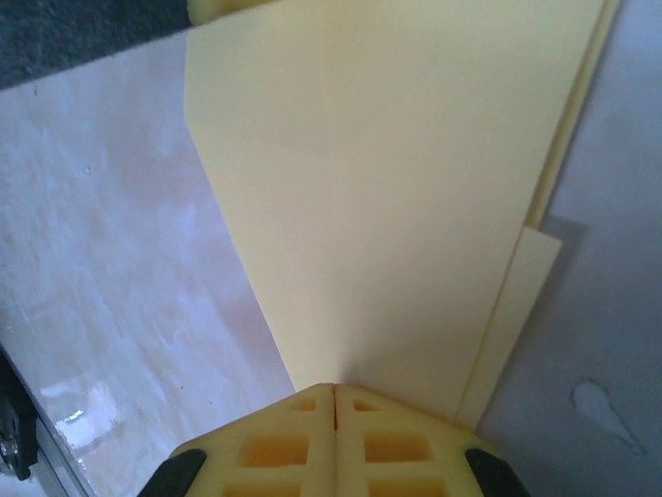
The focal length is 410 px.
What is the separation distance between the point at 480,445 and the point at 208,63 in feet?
0.348

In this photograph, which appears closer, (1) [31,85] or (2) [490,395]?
(2) [490,395]

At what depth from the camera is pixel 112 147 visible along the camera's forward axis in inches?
5.72

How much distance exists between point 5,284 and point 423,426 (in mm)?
303

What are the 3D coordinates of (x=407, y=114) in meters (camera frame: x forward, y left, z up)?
(0.074, -0.014, 0.025)

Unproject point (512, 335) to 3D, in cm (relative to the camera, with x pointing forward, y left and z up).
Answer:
(6.8, -3.1, -1.4)

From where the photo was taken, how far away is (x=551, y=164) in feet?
0.199

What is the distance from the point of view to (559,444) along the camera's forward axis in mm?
66

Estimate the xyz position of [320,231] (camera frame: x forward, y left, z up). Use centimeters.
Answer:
(9.1, 0.2, 0.5)

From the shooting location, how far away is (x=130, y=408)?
172 millimetres

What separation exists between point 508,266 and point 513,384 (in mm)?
21

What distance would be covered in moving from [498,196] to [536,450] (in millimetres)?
44

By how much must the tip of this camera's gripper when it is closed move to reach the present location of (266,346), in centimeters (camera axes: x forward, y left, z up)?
(1.6, 1.8, 1.0)

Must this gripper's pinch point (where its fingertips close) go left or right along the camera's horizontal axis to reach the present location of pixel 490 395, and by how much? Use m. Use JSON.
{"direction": "right", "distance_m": 0.028}

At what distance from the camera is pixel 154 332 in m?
0.147

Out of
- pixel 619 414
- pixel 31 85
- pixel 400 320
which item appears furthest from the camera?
pixel 31 85

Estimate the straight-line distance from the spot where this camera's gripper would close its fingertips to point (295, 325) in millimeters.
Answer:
21

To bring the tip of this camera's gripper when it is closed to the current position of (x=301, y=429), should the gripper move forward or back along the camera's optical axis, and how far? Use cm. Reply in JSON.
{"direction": "back", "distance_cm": 2.2}

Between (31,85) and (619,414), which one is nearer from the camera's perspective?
(619,414)

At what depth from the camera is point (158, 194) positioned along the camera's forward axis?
130 millimetres

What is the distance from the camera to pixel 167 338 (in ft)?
0.465

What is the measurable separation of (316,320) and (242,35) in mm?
70

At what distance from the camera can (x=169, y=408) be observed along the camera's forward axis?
0.491 ft

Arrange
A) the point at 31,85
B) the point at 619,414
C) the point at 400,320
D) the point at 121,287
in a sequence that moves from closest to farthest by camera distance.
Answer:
1. the point at 619,414
2. the point at 400,320
3. the point at 121,287
4. the point at 31,85

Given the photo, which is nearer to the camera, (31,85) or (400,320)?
(400,320)

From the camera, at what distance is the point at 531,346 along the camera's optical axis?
2.62 inches

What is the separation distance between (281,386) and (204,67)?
8.7 centimetres
